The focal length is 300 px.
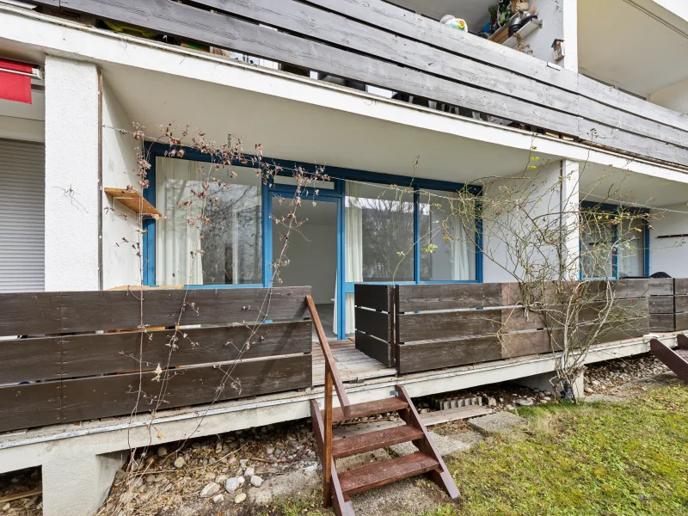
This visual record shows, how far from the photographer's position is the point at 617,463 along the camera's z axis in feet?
7.63

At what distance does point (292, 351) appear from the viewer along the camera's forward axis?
239 cm

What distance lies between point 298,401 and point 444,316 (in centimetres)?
160

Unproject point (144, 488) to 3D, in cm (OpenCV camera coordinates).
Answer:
(-143, 165, 212)

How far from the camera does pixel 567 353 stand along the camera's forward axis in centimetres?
342

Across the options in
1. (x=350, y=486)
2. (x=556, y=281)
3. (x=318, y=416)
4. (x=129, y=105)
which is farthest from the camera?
(x=556, y=281)

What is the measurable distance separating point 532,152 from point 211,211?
13.8 ft

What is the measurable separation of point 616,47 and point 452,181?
4386mm

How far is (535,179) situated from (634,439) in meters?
3.41

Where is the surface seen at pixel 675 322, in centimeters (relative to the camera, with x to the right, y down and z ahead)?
(524, 103, 468)

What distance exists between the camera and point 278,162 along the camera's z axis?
156 inches

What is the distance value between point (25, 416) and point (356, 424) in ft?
7.99

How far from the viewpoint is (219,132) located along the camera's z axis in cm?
321

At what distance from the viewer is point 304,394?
2418mm

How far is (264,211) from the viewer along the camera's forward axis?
3877 mm

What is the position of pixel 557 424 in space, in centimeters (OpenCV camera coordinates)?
(212, 165, 294)

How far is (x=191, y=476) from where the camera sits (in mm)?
2250

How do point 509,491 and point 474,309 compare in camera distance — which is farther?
point 474,309

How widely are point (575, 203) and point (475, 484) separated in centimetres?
385

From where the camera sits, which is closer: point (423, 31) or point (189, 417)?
point (189, 417)

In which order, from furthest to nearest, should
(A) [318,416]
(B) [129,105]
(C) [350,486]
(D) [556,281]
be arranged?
(D) [556,281], (B) [129,105], (A) [318,416], (C) [350,486]

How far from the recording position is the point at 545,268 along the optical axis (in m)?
3.71

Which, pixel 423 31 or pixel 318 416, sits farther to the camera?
pixel 423 31
